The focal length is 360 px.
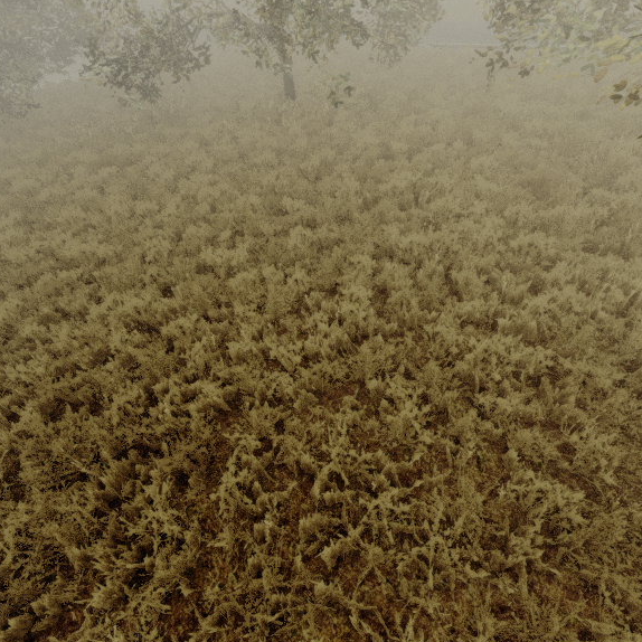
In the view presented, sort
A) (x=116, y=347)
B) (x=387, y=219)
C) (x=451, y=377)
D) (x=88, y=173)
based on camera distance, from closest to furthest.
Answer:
(x=451, y=377) → (x=116, y=347) → (x=387, y=219) → (x=88, y=173)

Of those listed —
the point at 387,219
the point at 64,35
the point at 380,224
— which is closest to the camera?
the point at 380,224

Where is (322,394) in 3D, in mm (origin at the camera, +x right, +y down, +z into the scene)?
(15, 998, 4980)

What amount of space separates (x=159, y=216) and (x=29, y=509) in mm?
6260

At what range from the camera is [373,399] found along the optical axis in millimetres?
4853

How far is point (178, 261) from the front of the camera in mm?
6633

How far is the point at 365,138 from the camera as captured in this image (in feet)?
32.3

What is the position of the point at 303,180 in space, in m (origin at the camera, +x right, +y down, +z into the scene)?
(-0.46, -3.68, 9.18)

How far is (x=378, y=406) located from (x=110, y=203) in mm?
8581

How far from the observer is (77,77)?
2930 cm

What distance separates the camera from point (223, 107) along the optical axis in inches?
585

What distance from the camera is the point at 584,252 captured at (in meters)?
6.56

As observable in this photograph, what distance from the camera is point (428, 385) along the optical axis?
4693mm

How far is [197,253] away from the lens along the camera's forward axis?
23.1ft

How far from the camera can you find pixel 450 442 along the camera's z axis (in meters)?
4.11

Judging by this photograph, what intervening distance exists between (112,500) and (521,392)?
516 cm

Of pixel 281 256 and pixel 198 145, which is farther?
pixel 198 145

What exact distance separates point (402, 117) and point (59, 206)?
11.1 metres

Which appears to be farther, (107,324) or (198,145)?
(198,145)

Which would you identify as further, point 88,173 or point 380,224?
point 88,173

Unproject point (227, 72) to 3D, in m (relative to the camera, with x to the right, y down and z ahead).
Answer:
(-5.21, -13.85, 19.19)

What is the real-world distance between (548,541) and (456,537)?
2.59 ft

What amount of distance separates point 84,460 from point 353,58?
2220 cm
